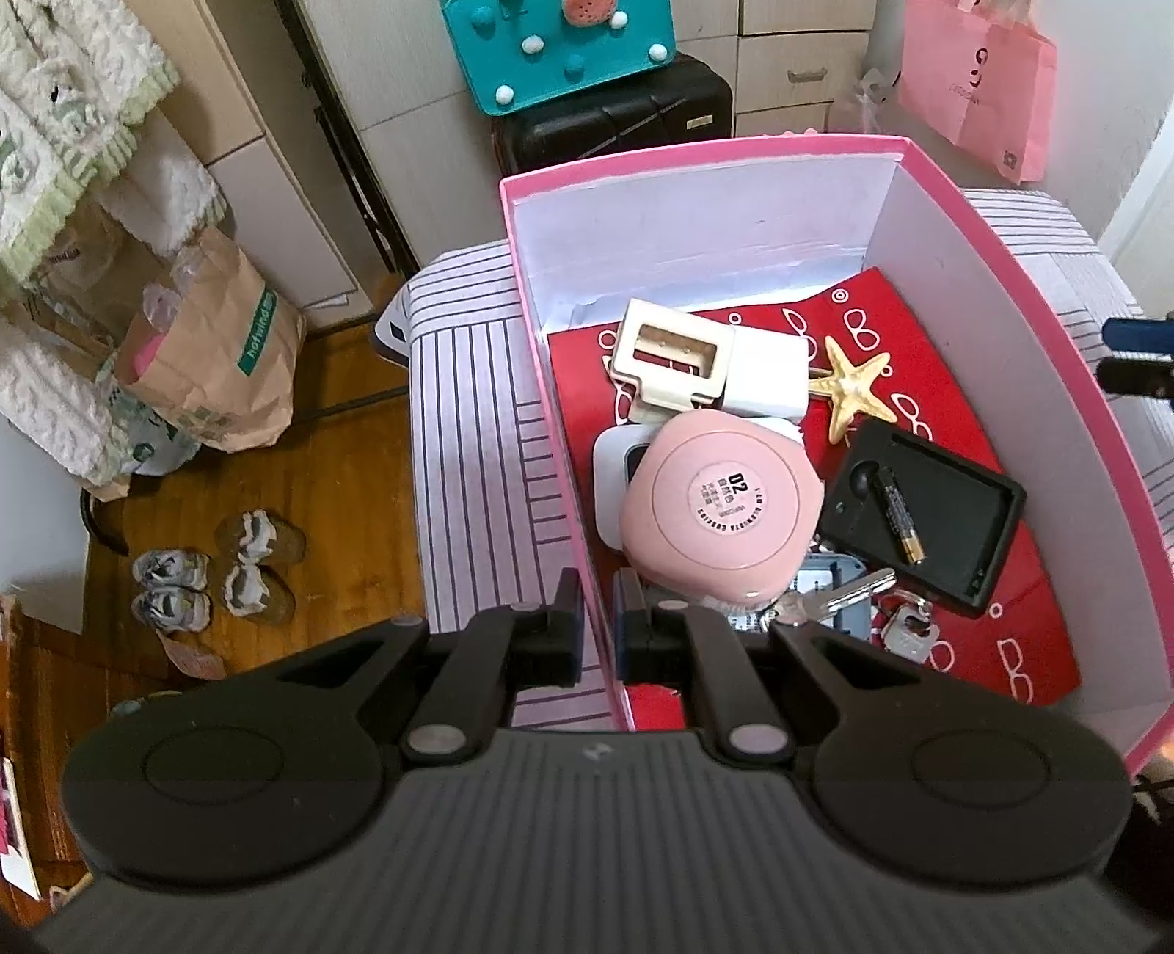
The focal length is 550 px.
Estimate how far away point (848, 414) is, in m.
0.241
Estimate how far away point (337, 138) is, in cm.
89.7
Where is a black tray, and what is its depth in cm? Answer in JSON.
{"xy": [963, 508], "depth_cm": 19.6}
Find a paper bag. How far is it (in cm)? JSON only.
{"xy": [218, 376], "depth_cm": 74.2}
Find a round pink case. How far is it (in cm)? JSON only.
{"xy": [723, 501], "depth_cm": 19.9}
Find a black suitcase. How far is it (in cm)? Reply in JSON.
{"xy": [682, 100], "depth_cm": 66.3}
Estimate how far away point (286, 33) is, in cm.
69.9
